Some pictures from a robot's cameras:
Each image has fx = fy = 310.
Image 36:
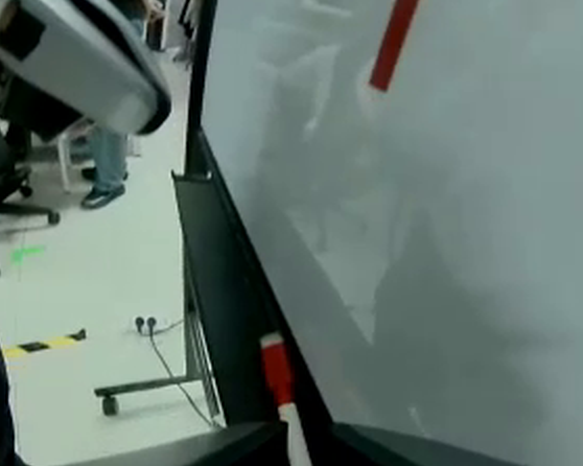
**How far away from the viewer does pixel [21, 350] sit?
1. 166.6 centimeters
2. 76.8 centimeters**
2

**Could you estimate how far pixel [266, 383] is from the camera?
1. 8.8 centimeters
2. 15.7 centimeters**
2

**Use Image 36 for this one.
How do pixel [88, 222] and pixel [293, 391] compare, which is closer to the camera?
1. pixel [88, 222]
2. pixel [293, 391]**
2

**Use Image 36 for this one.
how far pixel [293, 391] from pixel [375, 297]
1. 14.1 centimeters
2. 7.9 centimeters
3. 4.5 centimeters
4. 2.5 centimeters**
2

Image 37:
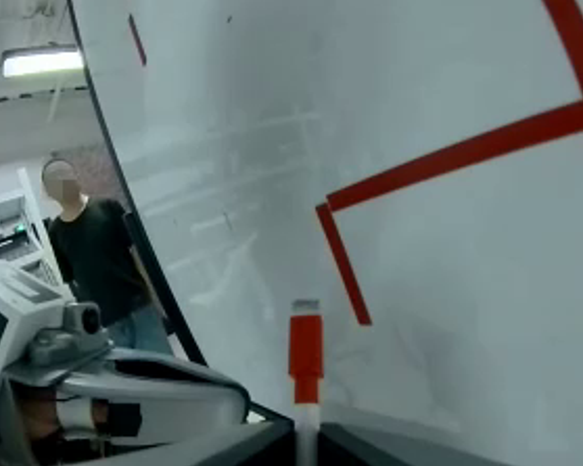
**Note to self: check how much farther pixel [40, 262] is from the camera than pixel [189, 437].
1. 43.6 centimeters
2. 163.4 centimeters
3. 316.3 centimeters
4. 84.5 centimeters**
2

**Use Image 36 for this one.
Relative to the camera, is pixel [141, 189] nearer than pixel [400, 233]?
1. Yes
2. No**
2

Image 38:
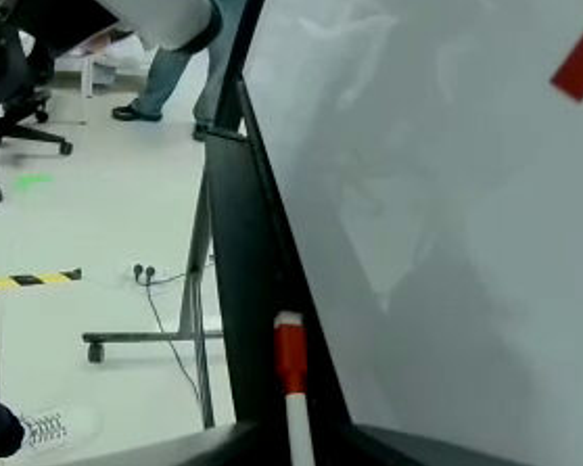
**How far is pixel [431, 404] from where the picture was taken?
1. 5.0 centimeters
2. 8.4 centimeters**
2

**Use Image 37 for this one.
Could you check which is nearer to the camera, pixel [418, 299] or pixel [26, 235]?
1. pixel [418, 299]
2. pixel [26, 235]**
1

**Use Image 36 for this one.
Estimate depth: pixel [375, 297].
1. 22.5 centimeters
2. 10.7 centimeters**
2

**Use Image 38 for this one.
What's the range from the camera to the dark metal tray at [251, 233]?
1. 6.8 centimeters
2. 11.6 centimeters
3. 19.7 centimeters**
3

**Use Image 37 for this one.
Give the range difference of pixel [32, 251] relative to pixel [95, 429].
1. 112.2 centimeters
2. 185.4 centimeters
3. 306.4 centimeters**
2

